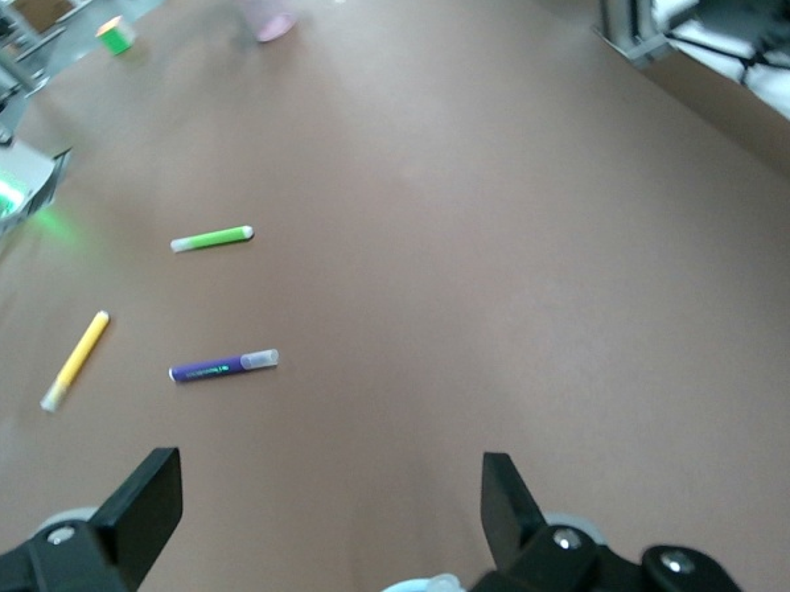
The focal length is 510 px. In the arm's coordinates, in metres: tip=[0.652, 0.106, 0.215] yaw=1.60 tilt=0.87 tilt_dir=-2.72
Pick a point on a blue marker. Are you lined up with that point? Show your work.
Blue marker: pixel (204, 370)
Going straight down, the gripper lands at: (497, 565)
Error right in the image ≈ -0.268 m
Error up in the image ≈ 0.198 m
Image right, in the arm's axes = (cos(yaw), sin(yaw)) = (cos(1.60), sin(1.60)) = (-0.029, 1.000)
Image up, in the arm's axes = (-sin(yaw), cos(yaw)) = (-1.000, -0.029)
Move = error right × image right + error up × image up = -0.268 × (-0.029, 1.000) + 0.198 × (-1.000, -0.029) = (-0.190, -0.274) m
New position = tip + move = (0.652, 0.106) + (-0.190, -0.274) = (0.462, -0.168) m
Distance to move = √((-0.190)² + (-0.274)²) = 0.333 m
Lined up (within 0.02 m)? 0.333 ≥ 0.02, so no
